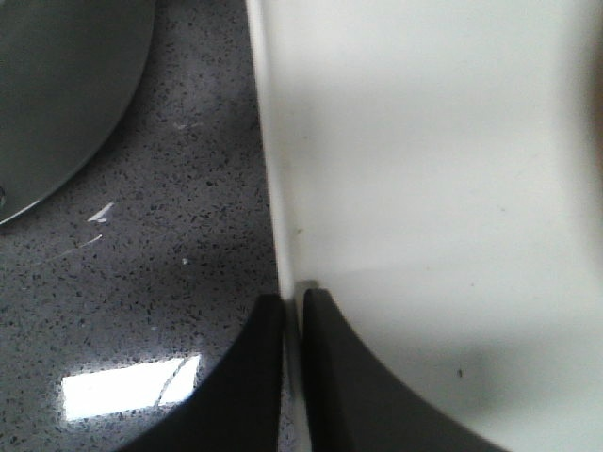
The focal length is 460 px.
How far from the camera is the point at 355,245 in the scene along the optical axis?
13.7 cm

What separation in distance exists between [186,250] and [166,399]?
0.07m

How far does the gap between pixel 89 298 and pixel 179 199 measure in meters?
0.07

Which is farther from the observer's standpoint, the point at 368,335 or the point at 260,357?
the point at 368,335

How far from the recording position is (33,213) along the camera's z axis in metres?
0.24

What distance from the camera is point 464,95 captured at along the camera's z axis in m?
0.15

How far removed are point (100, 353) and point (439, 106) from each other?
7.76 inches

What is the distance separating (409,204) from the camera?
141 mm

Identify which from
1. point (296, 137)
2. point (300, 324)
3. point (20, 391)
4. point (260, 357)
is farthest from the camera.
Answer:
point (20, 391)

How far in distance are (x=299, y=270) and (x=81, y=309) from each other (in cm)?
15.2

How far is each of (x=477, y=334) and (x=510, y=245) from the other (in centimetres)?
2.9

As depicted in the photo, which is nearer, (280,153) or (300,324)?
(300,324)

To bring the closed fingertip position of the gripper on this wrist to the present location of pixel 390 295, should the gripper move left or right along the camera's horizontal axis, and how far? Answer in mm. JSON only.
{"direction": "right", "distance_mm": 29}

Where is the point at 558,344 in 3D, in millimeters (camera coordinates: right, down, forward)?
(83, 43, 146)

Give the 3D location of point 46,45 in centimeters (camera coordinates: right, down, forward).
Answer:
(-12.0, -7.9, 23.0)

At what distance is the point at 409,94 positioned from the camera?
14.3 centimetres

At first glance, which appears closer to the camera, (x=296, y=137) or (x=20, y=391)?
(x=296, y=137)

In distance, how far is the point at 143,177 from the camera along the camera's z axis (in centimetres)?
24.8

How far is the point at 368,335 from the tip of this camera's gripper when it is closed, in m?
0.03

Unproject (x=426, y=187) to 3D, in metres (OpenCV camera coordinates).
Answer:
(0.041, -0.006, 0.142)

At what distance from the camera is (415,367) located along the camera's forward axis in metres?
0.14

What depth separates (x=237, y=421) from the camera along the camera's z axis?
65 millimetres

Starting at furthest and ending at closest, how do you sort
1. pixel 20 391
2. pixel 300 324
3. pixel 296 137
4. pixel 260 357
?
pixel 20 391 > pixel 296 137 > pixel 300 324 > pixel 260 357

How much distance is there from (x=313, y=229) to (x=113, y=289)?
0.15 metres

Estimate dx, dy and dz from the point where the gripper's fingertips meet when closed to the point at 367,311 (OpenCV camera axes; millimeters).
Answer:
(22, 0, 16)

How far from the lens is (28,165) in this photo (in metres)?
0.20

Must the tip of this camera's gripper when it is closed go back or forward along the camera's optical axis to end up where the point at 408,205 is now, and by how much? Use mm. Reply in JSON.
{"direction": "forward", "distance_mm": 20}
